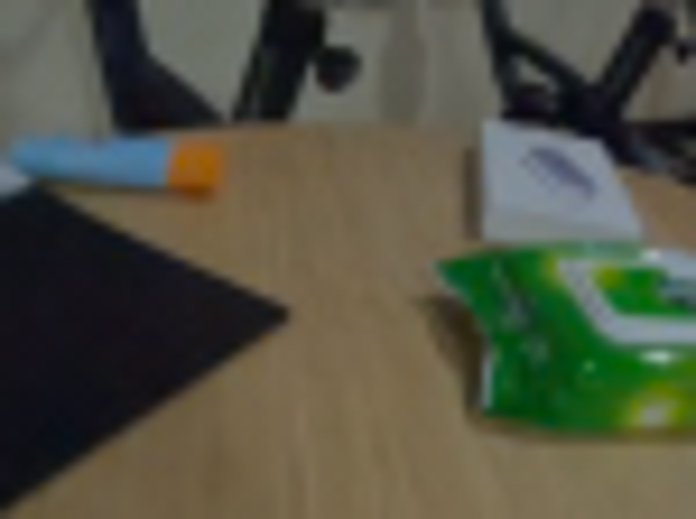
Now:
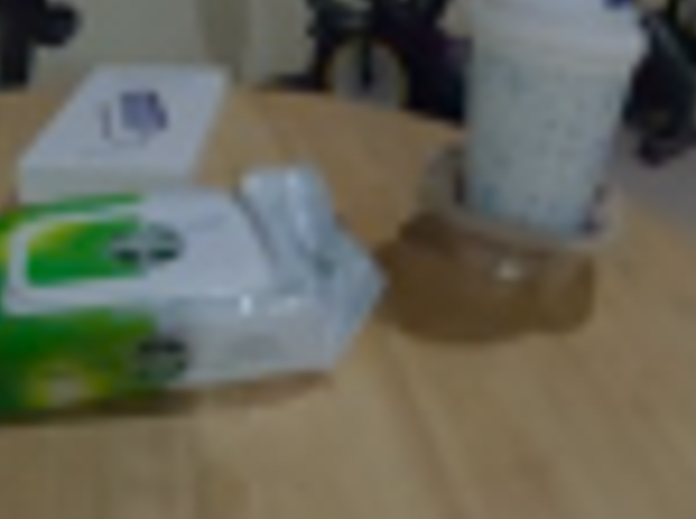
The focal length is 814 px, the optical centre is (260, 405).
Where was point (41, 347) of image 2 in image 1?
[648, 373]
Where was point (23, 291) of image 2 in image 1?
[615, 320]
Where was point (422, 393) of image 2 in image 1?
out of view
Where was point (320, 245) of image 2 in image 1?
out of view
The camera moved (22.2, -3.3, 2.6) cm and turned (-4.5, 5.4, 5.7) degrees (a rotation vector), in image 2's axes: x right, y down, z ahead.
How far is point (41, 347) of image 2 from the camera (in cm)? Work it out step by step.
Match in image 1: (648, 373)
Lens distortion: too large to triangulate
Estimated depth ≈ 31.9 cm
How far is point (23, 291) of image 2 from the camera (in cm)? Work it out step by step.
Match in image 1: (615, 320)
Lens distortion: too large to triangulate
Estimated depth ≈ 33.0 cm
